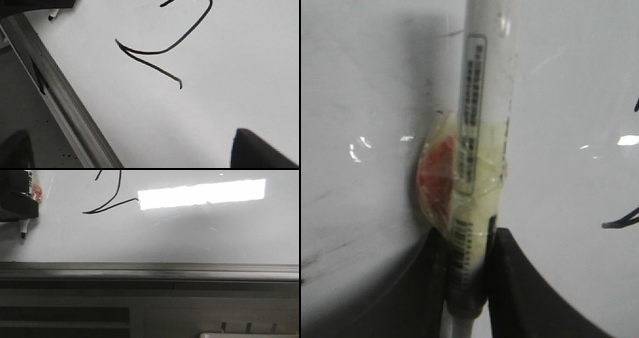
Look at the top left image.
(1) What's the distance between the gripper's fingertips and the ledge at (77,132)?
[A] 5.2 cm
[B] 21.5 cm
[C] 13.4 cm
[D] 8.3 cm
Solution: [B]
